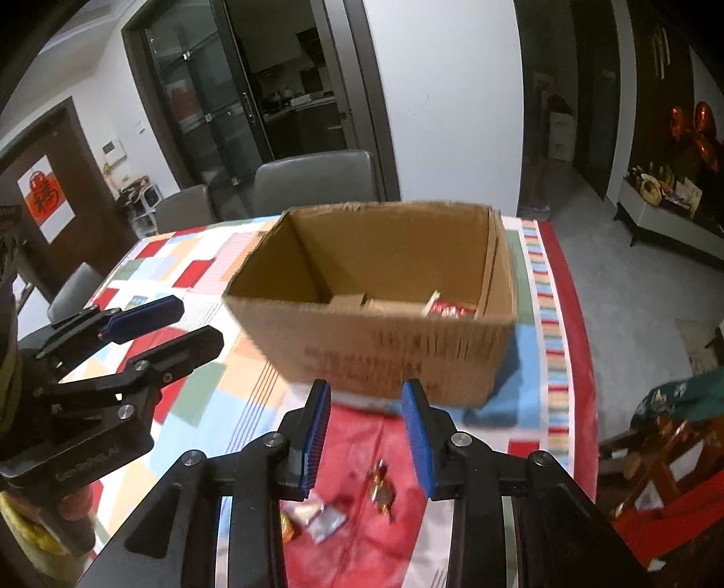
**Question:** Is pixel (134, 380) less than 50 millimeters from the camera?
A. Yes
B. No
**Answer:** B

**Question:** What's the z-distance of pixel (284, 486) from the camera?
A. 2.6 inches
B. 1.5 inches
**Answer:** A

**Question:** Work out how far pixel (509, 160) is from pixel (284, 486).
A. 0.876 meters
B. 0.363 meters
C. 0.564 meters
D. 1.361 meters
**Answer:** D

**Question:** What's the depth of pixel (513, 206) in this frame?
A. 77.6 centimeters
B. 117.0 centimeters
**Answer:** B

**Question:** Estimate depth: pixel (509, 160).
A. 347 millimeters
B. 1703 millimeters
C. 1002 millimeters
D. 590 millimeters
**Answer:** C

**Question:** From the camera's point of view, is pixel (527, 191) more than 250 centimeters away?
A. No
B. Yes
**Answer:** A

